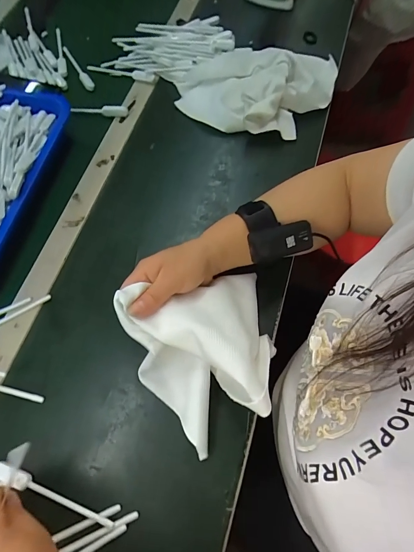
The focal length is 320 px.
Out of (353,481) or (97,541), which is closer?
(353,481)

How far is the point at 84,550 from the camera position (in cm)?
30.7

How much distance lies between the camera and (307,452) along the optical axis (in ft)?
0.879

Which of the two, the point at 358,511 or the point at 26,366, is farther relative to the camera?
the point at 26,366

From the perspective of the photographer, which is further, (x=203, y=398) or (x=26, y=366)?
(x=26, y=366)

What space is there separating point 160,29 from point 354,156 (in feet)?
1.406

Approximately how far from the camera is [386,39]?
37.84 inches

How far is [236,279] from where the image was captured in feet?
1.282

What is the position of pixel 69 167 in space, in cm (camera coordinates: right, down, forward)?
(-25.7, -20.2, 59.0)

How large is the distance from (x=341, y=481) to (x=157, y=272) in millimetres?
241

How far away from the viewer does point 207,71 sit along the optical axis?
54.2 centimetres

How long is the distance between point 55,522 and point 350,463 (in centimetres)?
29.1

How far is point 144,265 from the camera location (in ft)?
1.126

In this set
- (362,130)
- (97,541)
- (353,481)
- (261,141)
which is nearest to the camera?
(353,481)

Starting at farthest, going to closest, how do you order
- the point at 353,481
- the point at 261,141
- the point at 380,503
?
the point at 261,141
the point at 353,481
the point at 380,503

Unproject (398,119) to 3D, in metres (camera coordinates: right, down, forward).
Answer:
(0.802, -0.657, 1.327)

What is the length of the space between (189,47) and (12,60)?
355 millimetres

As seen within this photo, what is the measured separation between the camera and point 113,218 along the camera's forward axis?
455mm

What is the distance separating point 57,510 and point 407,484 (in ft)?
1.054

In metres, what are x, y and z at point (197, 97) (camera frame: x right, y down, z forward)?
(-0.015, -0.297, 0.527)

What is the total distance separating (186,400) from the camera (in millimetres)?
346

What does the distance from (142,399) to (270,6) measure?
70.1 cm

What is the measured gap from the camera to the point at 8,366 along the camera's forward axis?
15.14 inches
